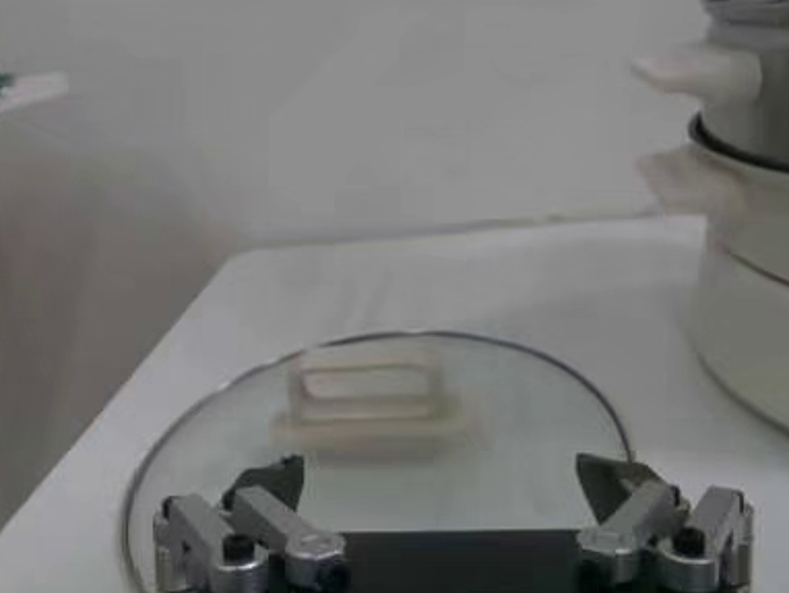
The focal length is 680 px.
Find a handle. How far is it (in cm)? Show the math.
Location: (701, 71)
Endpoints: (637, 74), (761, 74)
Apparent span = 761 − 637 = 124 px
Real span ≈ 5.9 cm
Depth = focal length × real span / apparent span = 680 × 5.9 / 124 = 32.4 cm
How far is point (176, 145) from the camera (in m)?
0.73
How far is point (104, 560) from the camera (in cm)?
35.0
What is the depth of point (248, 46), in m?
0.68
